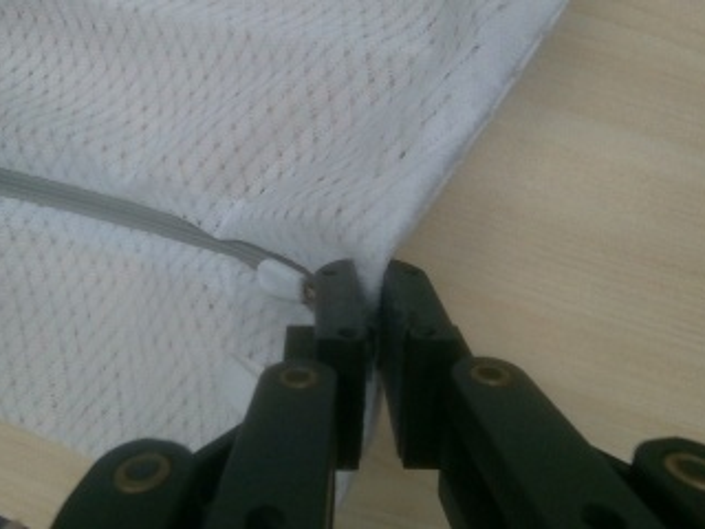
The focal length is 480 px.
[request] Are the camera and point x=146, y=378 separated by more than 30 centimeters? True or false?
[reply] False.
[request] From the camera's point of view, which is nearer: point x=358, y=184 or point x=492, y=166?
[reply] Point x=358, y=184.
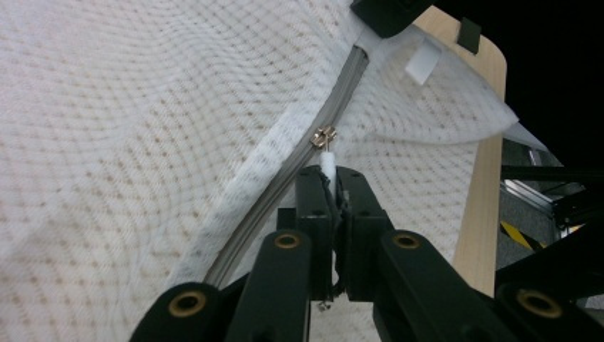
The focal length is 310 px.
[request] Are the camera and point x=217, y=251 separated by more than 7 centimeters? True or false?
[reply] True.
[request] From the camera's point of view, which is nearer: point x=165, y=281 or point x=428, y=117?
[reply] Point x=165, y=281.
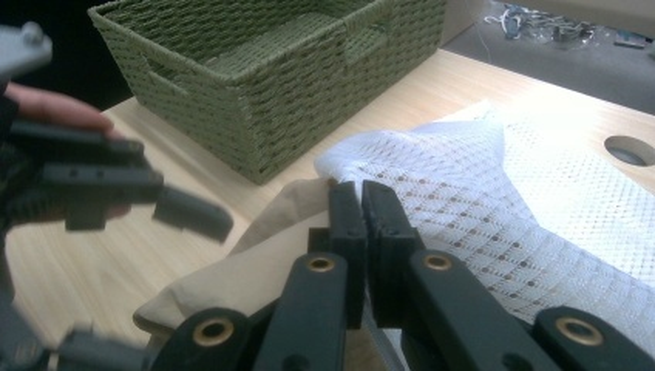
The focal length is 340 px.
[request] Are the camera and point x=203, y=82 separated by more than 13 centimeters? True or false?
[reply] True.
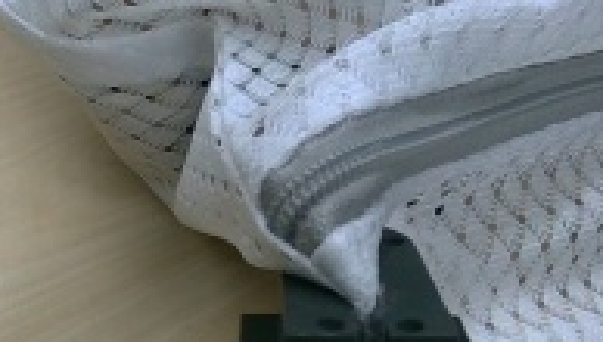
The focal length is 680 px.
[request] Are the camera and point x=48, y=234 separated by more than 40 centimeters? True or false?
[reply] False.
